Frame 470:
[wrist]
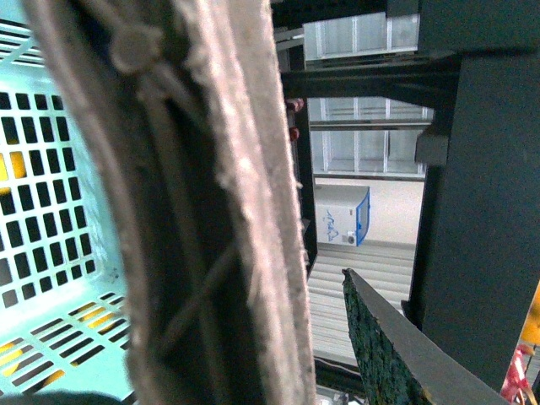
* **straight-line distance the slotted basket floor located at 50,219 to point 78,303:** 3.5 inches
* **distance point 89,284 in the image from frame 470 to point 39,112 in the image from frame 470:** 7.0 inches
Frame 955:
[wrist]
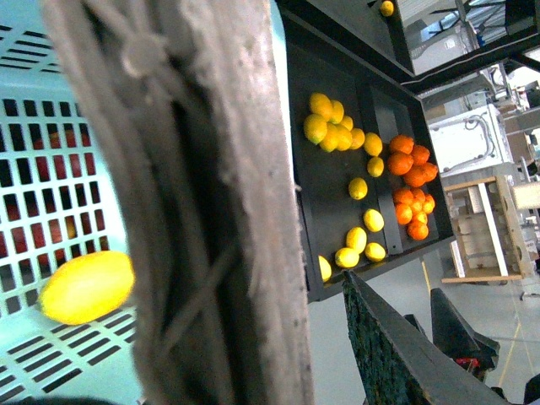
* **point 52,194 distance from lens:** 11.8 inches
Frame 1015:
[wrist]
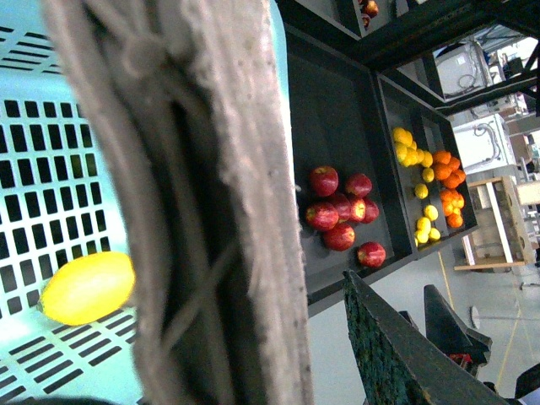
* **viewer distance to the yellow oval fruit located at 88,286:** 11.4 inches
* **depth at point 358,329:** 3.5 inches
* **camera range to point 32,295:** 11.1 inches
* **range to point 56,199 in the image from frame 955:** 11.8 inches
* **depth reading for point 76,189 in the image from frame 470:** 13.2 inches
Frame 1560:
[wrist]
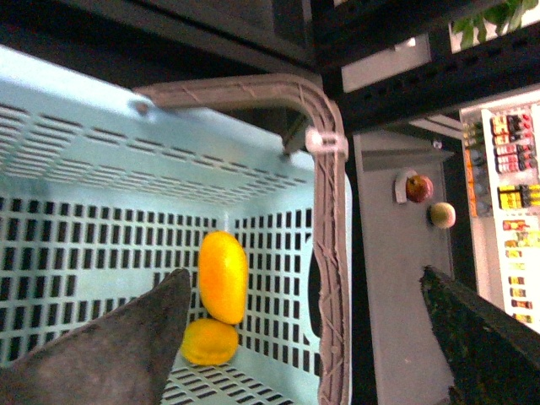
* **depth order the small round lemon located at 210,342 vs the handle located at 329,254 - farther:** the small round lemon
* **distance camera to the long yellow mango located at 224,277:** 16.7 inches
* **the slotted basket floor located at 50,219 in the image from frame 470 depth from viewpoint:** 12.4 inches
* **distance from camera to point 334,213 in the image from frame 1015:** 30.9 inches
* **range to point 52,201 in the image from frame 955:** 11.9 inches
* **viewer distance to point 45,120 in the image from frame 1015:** 11.3 inches
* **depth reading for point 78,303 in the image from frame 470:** 13.1 inches
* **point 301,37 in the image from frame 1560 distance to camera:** 22.7 inches
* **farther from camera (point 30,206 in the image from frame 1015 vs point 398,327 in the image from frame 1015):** point 30,206 in the image from frame 1015
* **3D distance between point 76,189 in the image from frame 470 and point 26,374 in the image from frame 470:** 6.5 inches
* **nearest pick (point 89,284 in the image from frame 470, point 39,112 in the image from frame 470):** point 39,112 in the image from frame 470
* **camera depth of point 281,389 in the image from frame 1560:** 15.6 inches
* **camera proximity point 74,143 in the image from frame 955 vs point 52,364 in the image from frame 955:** point 52,364 in the image from frame 955
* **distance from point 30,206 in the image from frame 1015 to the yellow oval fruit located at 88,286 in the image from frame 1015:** 3.3 inches
